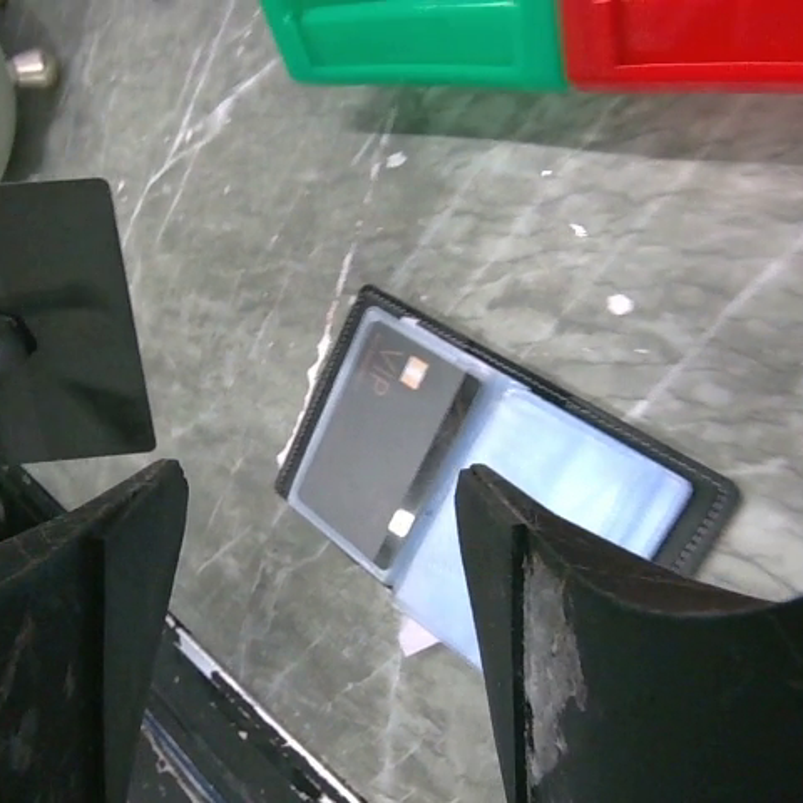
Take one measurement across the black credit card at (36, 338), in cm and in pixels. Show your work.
True size ≈ 8.3 cm
Edge pixels: (9, 185), (58, 458)
Size in pixels = √((58 - 9)² + (458 - 185)²) = 277 px
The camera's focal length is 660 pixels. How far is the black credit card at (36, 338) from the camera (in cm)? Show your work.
Distance = focal length · true size / size in pixels = 660 · 8.3 / 277 = 19.8 cm
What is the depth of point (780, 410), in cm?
18.5
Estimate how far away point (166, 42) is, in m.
0.375
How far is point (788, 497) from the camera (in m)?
0.184
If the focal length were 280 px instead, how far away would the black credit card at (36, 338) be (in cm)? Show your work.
Distance = focal length · true size / size in pixels = 280 · 8.3 / 277 = 8.4 cm
